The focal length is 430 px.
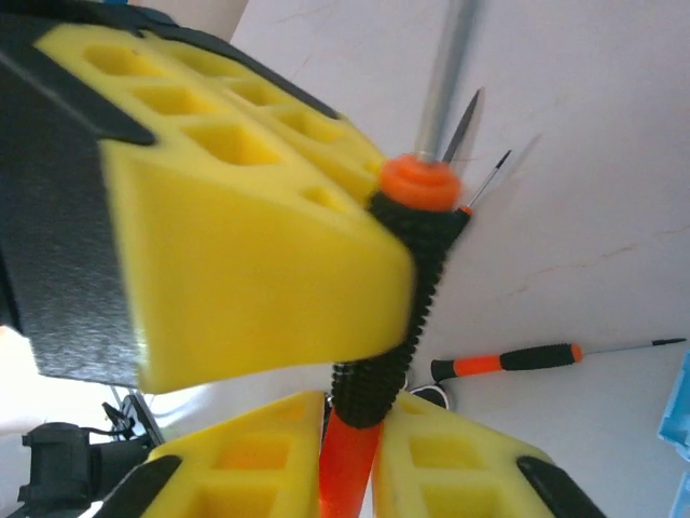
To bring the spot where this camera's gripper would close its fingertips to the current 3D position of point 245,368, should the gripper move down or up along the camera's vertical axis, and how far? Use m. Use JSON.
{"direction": "up", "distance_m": 0.019}

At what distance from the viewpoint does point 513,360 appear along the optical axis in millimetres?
265

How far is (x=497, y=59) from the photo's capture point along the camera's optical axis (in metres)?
0.332

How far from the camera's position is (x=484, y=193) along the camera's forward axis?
0.314 metres

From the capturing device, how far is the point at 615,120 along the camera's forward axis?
0.268 metres

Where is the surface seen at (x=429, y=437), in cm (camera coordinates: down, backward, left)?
(3.0, -7.1, -1.5)

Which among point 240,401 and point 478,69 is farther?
point 240,401

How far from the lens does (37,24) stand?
60 mm

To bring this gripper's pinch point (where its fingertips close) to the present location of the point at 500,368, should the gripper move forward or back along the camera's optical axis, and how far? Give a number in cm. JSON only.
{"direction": "forward", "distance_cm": 17.7}

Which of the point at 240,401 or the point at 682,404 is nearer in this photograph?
the point at 682,404

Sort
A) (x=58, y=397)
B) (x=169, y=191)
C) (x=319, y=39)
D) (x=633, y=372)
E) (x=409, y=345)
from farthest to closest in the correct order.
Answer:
(x=58, y=397)
(x=319, y=39)
(x=633, y=372)
(x=409, y=345)
(x=169, y=191)

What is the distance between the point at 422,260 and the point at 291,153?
0.024 meters

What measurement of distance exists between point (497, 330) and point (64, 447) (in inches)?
17.17

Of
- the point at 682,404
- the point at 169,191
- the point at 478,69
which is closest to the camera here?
the point at 169,191

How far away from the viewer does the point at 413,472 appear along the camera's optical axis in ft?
0.197

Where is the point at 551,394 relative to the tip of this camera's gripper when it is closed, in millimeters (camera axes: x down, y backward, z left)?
(49, -162, -126)

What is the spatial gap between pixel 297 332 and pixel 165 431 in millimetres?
533

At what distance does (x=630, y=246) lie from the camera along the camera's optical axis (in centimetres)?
24.8

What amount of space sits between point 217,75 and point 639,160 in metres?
0.269

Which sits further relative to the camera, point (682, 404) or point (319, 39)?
point (319, 39)

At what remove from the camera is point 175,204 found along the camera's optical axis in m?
0.047

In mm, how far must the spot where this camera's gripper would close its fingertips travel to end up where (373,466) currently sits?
16

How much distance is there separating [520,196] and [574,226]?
0.042 metres

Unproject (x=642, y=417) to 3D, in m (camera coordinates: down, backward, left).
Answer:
(0.085, -0.226, -0.161)

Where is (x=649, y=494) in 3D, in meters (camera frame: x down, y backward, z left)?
(0.122, -0.217, -0.159)

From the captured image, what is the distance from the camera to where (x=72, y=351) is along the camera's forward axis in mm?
64

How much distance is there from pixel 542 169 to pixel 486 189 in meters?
0.040
